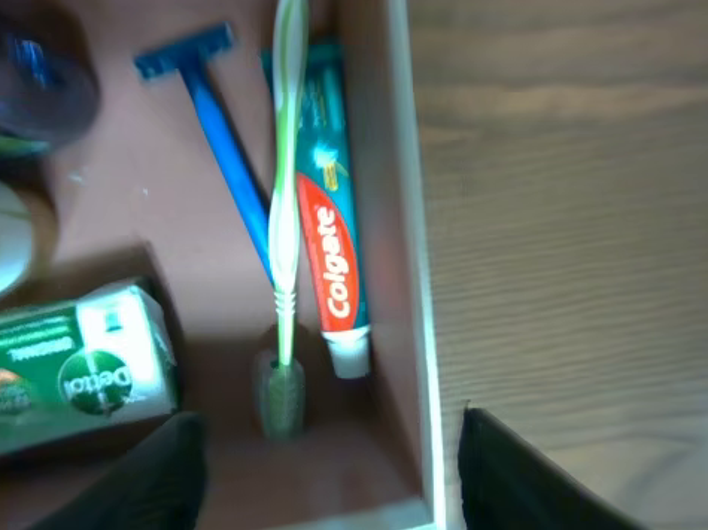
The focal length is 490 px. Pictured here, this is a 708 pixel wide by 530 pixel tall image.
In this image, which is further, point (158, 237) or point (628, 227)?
point (628, 227)

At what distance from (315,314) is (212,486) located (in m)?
0.083

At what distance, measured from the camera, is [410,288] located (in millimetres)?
141

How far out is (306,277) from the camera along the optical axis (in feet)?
0.725

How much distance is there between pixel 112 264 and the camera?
0.672 ft

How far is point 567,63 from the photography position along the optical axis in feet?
0.771

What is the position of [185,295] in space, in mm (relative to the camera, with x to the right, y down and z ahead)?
(-76, 14, 212)

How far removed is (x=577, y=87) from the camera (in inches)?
9.36

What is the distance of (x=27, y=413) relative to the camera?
0.178 m

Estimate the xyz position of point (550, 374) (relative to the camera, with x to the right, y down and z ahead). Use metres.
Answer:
(0.101, 0.057, 0.256)

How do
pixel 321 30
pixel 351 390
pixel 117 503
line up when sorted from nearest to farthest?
1. pixel 117 503
2. pixel 321 30
3. pixel 351 390

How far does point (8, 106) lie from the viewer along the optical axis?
0.426 ft

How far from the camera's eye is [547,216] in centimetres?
24.4

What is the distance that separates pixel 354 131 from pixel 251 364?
0.371 feet

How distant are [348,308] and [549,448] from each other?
14.5 centimetres

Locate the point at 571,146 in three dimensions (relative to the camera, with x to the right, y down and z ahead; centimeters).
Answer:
(10.5, -5.8, 24.1)

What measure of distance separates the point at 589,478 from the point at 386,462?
0.149m

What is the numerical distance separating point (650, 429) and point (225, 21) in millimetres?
298

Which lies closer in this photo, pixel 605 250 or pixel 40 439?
pixel 40 439

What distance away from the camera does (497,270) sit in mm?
243

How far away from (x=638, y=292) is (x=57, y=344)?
0.274 meters

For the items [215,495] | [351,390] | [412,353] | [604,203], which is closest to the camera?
[412,353]

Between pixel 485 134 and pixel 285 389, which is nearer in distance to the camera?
pixel 285 389
